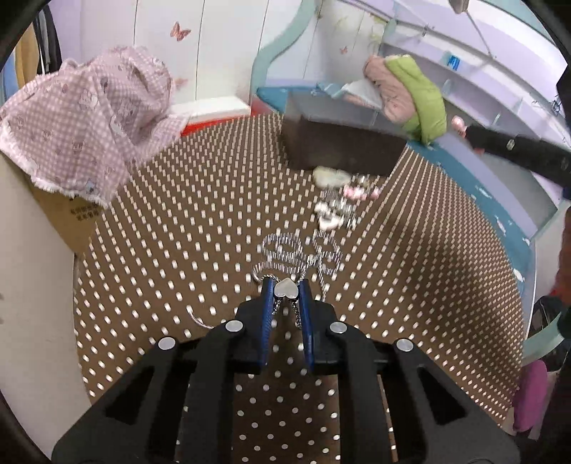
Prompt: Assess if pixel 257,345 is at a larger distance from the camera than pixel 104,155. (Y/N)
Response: N

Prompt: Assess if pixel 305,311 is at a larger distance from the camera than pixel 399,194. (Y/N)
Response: N

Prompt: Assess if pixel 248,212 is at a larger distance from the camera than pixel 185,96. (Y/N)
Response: N

